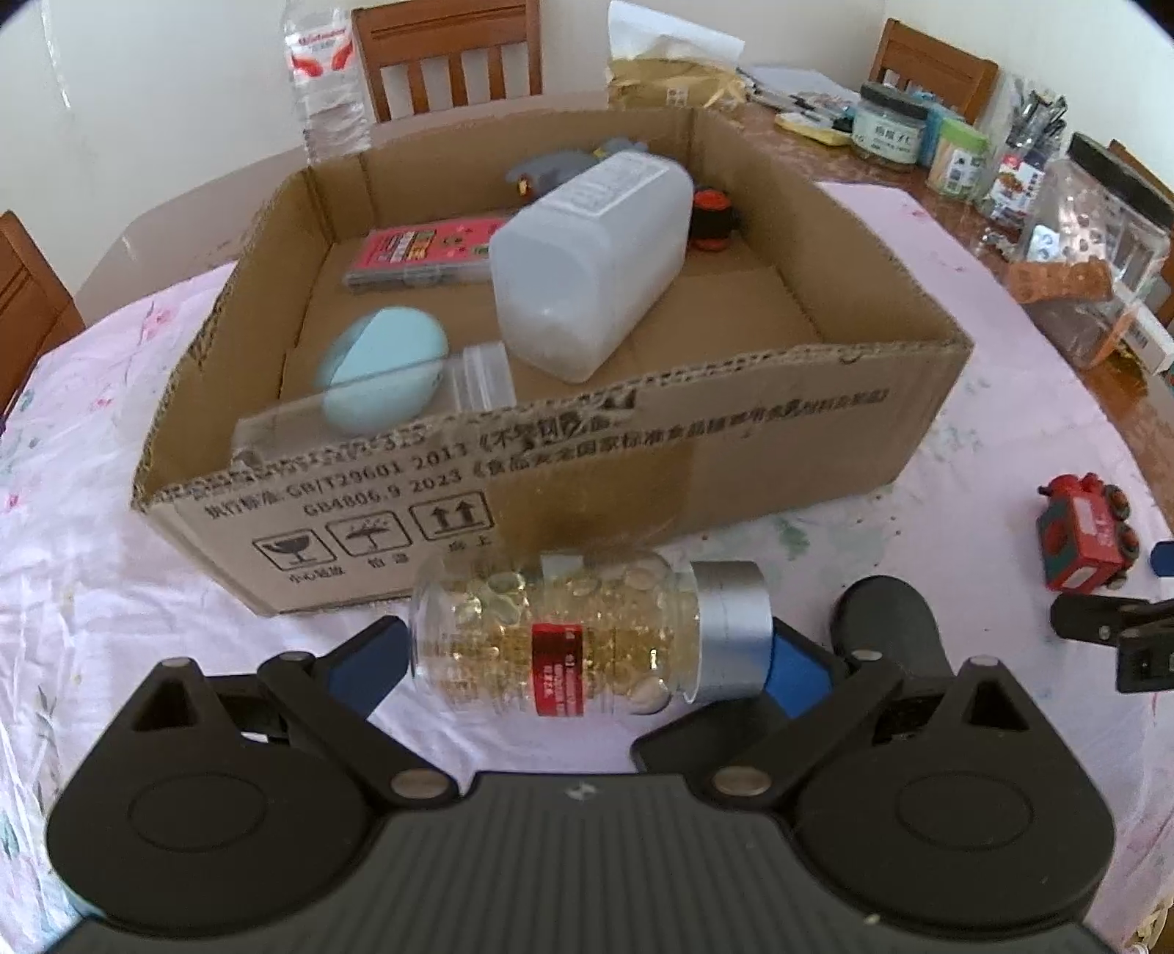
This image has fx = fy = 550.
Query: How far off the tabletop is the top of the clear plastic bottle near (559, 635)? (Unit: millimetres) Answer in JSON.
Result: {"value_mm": 45}
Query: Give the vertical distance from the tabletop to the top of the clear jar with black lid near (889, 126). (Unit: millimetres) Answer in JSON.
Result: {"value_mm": 74}
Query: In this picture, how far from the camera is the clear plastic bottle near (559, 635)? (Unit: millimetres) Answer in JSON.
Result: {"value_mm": 125}
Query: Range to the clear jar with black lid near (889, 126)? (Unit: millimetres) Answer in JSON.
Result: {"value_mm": 361}
